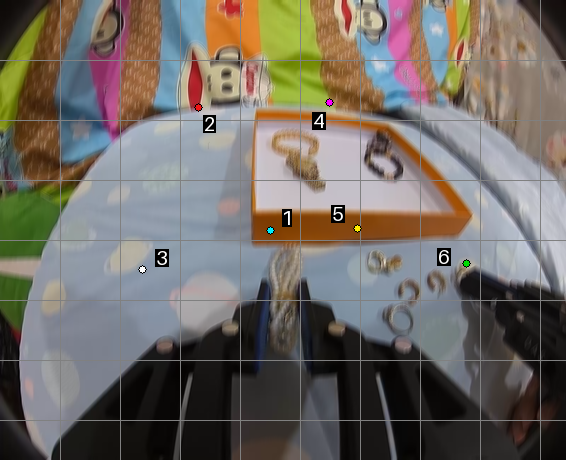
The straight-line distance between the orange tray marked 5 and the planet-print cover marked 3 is 0.157 m.
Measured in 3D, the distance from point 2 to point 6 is 0.517 m.
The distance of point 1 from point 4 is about 0.454 m.
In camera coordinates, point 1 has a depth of 0.140 m.
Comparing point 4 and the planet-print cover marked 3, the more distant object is point 4.
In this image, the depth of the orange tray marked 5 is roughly 0.147 m.
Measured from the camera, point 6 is 0.154 m away.
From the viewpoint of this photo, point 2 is 0.386 m away.
